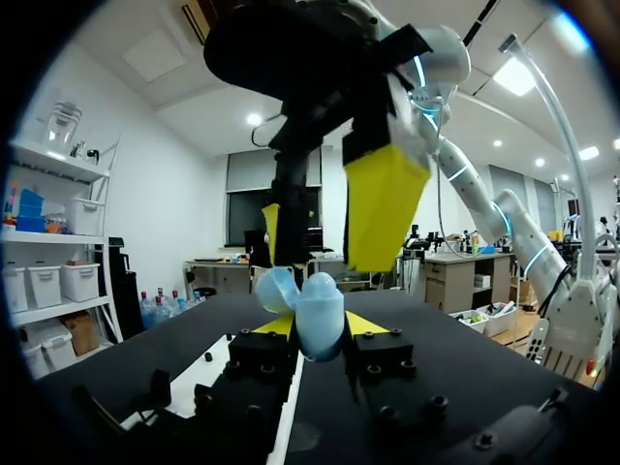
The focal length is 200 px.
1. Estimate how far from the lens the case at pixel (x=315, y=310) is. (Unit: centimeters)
approximately 8.4 cm
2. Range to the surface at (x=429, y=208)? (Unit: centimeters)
approximately 275.3 cm
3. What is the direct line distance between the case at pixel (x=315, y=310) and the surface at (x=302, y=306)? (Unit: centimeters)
approximately 0.6 cm
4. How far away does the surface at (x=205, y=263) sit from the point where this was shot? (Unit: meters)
approximately 2.184 m
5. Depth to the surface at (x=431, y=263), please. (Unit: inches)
approximately 68.3 in
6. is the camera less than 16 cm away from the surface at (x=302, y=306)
yes
